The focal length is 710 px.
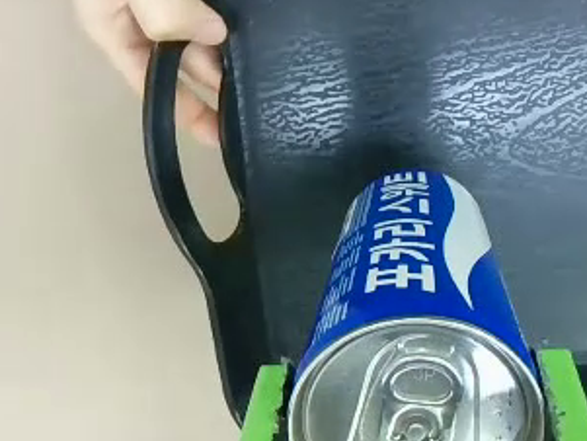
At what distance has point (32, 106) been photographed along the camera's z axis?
1.665 feet

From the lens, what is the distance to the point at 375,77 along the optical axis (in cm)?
28.9

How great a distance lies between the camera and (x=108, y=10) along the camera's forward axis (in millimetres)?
257

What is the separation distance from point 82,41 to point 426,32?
0.983ft

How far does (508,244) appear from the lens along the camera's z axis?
305 millimetres

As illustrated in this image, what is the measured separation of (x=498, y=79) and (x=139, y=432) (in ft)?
1.436

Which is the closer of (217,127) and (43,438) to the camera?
(217,127)

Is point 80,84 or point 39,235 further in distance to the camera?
point 39,235

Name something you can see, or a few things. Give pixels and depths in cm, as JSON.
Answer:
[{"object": "can", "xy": [404, 291], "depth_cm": 13.7}, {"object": "bare tray", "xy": [578, 57], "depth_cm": 27.8}]

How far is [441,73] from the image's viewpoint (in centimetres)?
28.6

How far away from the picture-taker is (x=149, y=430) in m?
0.576

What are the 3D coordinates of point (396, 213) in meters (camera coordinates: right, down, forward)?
(0.028, -0.002, 0.190)

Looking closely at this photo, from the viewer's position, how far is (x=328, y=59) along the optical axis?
0.289 metres

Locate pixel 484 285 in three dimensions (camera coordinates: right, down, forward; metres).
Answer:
(0.041, 0.014, 0.149)

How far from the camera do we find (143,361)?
55.8 centimetres

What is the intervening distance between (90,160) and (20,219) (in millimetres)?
81

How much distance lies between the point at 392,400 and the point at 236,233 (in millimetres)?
191
